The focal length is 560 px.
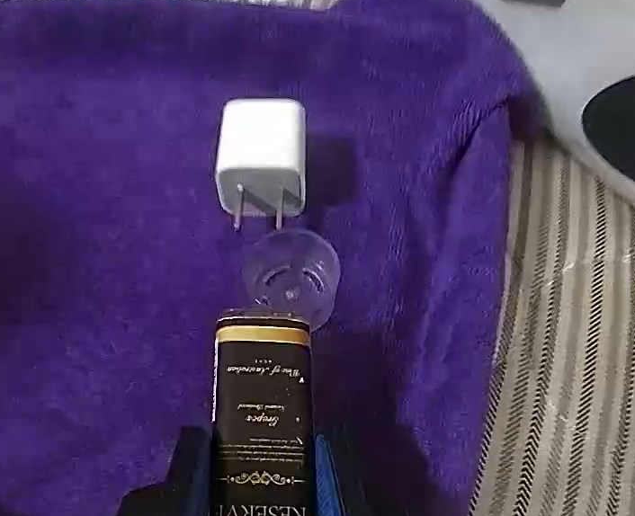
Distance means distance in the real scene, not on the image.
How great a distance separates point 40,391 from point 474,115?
0.528 feet

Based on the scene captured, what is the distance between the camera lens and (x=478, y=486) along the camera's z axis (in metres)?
0.15

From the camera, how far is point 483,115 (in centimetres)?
16.5

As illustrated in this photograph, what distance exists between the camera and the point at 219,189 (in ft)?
0.56

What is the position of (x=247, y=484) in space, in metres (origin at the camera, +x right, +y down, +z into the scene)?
(-0.014, 0.047, 0.107)

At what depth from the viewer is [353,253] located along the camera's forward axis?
6.93 inches

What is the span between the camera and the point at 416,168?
7.26 inches

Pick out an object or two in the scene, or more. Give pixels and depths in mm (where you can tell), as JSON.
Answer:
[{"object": "dark Grand Reserve bottle", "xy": [262, 466], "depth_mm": 110}, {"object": "towel", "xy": [73, 250], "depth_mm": 176}, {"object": "clear cap", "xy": [291, 272]}]

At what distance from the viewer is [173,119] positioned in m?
0.20

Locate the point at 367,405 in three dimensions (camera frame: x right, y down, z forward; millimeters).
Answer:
(15, 41, 152)

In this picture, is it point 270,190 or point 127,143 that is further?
point 127,143

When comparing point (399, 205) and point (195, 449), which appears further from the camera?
point (399, 205)

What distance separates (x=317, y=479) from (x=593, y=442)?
10.0 cm

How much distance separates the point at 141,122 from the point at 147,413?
114 millimetres

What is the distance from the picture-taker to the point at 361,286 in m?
0.17

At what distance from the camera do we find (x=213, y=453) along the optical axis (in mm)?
111

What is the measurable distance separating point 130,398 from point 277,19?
0.14 m

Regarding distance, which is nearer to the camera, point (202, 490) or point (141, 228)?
point (202, 490)
